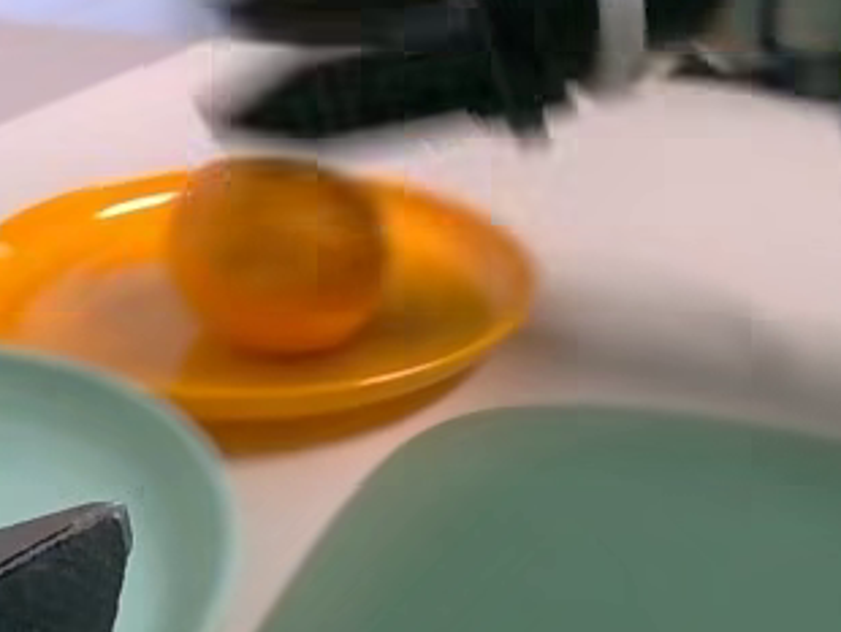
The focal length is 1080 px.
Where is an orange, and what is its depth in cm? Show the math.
Position in the image: (275, 237)
Endpoints: (169, 256), (386, 256)
Size in the image = 386 - 169 = 217 px
Real size ≈ 6.8 cm
Distance = focal length × real size / size in the image = 1080 × 6.8 / 217 = 33.8 cm
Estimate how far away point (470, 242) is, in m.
0.416
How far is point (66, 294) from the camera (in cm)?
37.9
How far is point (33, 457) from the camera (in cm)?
28.7
